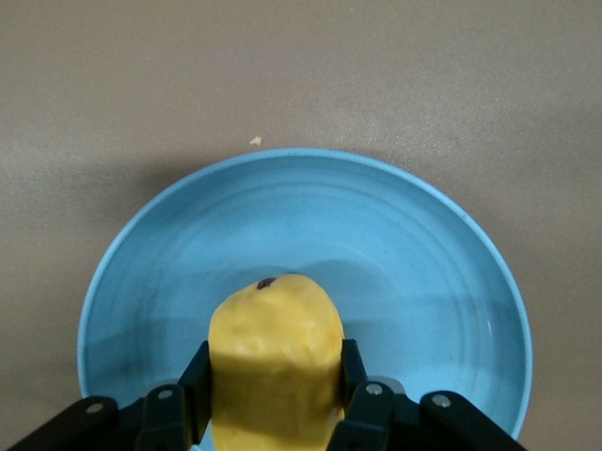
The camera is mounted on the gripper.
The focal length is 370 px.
Operator: Find how much deeper the plate @ (404,254) is than the potato @ (274,348) in this image. Use a full sentence.
Robot: In this image, the plate @ (404,254) is behind the potato @ (274,348) by roughly 3.4 cm.
Operator: If I drew a straight line from the plate @ (404,254) to the potato @ (274,348), how long would it be? Use a full sentence.
Robot: Taking depth into account, the plate @ (404,254) and the potato @ (274,348) are 7.1 cm apart.
Operator: Guess how far the tiny crumb @ (255,141) is from the lens. Use a full sentence.
Robot: The z-distance from the camera to the tiny crumb @ (255,141) is 16.4 cm.
Operator: Distance of the point at (348,271) from the lens? Use a full sentence.
Robot: The point at (348,271) lies at roughly 16.6 cm from the camera.
Operator: Say how far the point at (348,271) is from the tiny crumb @ (255,141). Use a full sentence.
Robot: The point at (348,271) and the tiny crumb @ (255,141) sit about 7.2 cm from each other.
Operator: Tell me the distance from the viewpoint to the point at (22,311). Use a full sentence.
Robot: The range from the camera to the point at (22,311) is 18.2 cm.
Operator: Depth estimate for the point at (29,209), please. Use a full sentence.
Robot: The distance between the camera and the point at (29,209) comes out to 17.3 cm.
Operator: How far off is the point at (492,168) from whoever took this picture? Use a full sentence.
Robot: The point at (492,168) has a depth from the camera of 16.1 cm.
